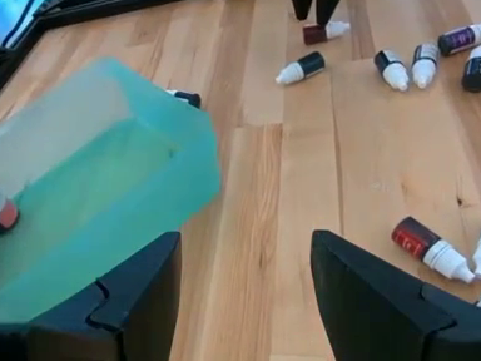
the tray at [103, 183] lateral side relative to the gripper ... Left
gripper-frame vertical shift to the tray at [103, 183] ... Down by 7.7 cm
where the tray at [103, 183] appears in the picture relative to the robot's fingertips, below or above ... Above
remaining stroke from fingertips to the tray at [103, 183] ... 25.9 cm
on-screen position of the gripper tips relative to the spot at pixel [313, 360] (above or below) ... Above
